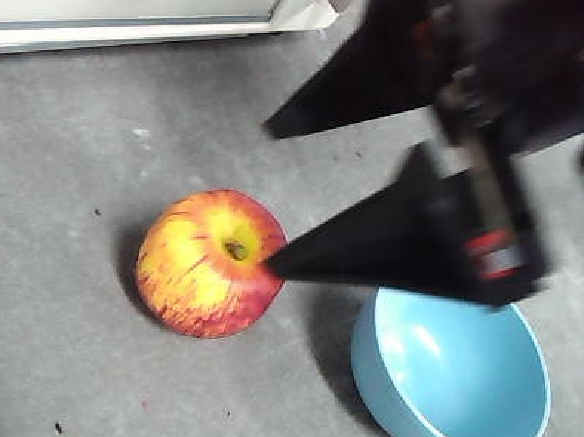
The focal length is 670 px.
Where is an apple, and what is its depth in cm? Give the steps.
Position in the image: (206, 282)
Edges: (169, 326), (254, 200)
Size in pixels = sqrt((254 - 169)**2 + (326 - 200)**2) = 152 px
Real size ~ 7.6 cm
Depth = focal length * real size / size in pixels = 670 * 7.6 / 152 = 33.5 cm
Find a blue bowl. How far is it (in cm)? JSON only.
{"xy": [449, 374], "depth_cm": 42.2}
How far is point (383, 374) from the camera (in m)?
0.34
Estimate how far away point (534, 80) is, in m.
0.24
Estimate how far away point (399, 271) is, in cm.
26.6
